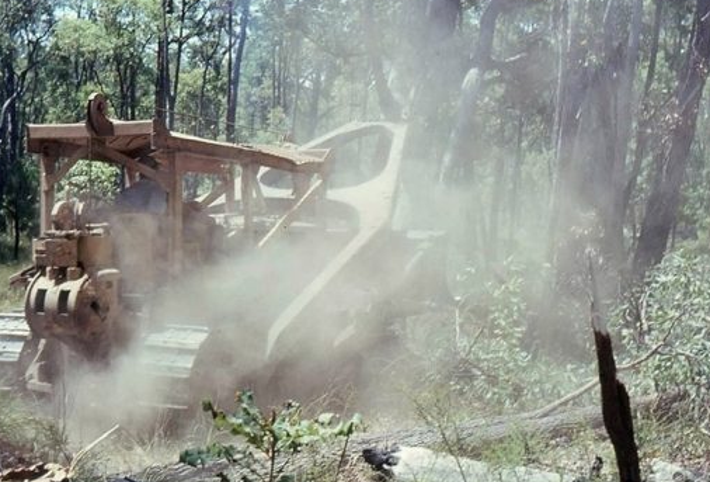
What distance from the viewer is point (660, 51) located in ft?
95.9

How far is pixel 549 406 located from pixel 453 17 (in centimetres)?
1258

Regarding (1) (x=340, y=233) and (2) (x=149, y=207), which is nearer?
(2) (x=149, y=207)

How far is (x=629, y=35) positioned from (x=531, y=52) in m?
9.30

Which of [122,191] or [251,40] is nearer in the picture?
[122,191]

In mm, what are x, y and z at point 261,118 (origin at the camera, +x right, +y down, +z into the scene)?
(-4861, -6357, 42653)

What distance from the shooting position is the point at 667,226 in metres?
11.1

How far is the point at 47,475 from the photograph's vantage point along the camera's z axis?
401cm

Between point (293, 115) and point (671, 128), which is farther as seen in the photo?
point (293, 115)

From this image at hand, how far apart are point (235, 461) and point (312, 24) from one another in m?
19.7

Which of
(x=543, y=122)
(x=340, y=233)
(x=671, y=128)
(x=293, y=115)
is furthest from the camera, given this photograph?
(x=293, y=115)

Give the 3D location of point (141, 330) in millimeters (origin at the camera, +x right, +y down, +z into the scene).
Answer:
(-1641, 689, 6261)

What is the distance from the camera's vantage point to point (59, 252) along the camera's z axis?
5867 millimetres

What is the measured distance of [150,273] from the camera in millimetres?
6438

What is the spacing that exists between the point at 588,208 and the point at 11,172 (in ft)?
48.4

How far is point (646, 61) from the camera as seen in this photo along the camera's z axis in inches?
964

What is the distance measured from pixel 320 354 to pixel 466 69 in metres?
12.7

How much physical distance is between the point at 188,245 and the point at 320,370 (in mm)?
1628

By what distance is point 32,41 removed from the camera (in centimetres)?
2539

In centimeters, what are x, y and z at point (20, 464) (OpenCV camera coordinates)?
(-196, 131, 477)

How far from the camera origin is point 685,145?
451 inches

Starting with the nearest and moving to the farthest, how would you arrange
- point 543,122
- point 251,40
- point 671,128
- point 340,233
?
point 340,233
point 671,128
point 543,122
point 251,40

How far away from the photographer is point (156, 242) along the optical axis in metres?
6.55
